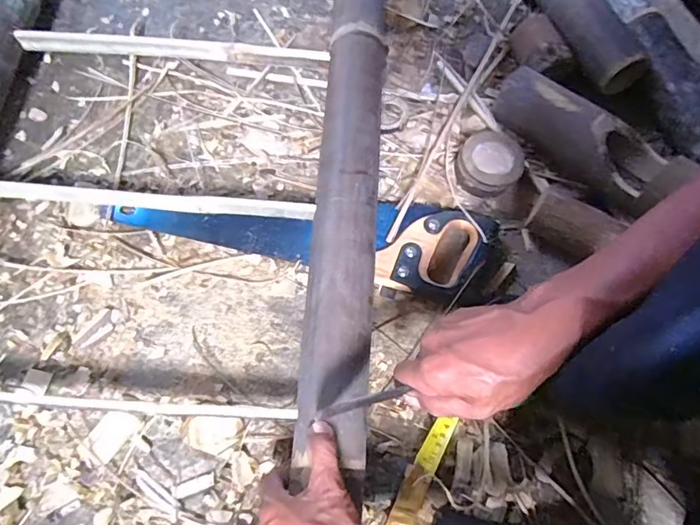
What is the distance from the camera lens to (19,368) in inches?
20.67

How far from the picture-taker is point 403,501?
48.9 cm

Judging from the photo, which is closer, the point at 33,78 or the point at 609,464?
the point at 609,464

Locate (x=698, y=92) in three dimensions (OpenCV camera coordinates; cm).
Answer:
(42.6, -20.8, 60.7)

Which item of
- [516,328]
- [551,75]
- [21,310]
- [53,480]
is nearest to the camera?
[516,328]

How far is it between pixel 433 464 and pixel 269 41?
1.950 feet

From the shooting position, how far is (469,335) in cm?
36.6

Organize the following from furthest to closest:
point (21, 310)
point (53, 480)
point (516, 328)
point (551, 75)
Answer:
point (551, 75)
point (21, 310)
point (53, 480)
point (516, 328)

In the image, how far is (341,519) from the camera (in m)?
0.380

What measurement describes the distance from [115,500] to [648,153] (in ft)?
2.254

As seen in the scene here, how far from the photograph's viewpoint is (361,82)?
58.7 centimetres

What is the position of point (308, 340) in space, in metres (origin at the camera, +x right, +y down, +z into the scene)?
(-0.040, 0.076, 0.488)

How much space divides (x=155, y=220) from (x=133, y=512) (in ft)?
1.028

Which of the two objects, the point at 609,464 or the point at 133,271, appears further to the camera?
the point at 133,271

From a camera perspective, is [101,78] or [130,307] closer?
[130,307]

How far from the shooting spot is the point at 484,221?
0.577 meters

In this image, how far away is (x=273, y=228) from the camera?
58.6 centimetres

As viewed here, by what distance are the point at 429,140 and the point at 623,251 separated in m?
0.357

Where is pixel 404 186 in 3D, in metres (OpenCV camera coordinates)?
(0.069, -0.097, 0.631)

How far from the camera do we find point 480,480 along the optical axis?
1.671ft

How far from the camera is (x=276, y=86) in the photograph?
2.252 feet

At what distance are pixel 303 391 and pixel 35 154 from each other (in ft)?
1.508

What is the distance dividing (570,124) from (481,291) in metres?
0.228
